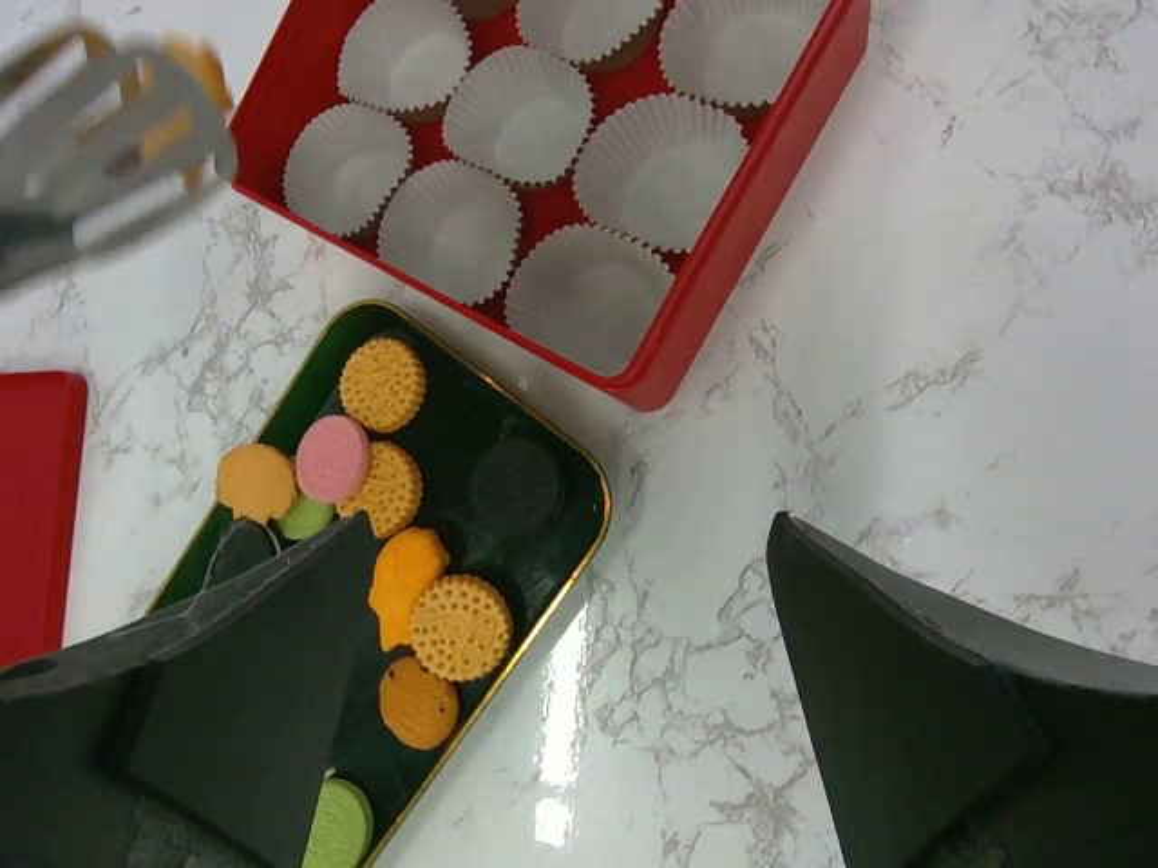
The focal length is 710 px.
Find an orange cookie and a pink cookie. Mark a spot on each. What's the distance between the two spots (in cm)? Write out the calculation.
Orange cookie: pixel (417, 700), depth ≈ 33.1 cm
Pink cookie: pixel (332, 460), depth ≈ 34.9 cm
Difference across the image ≈ 12.2 cm
Depth difference = 34.9 - 33.1 = 1.8 cm
Distance = sqrt(difference across the image^2 + depth difference^2) = sqrt(12.2^2 + 1.8^2) = 12.3 cm
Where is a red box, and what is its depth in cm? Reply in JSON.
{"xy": [295, 82], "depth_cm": 36.0}
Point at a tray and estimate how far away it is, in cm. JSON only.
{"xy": [467, 415], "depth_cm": 34.8}
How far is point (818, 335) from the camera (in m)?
0.302
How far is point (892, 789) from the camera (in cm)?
9.1
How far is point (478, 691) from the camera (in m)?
0.329
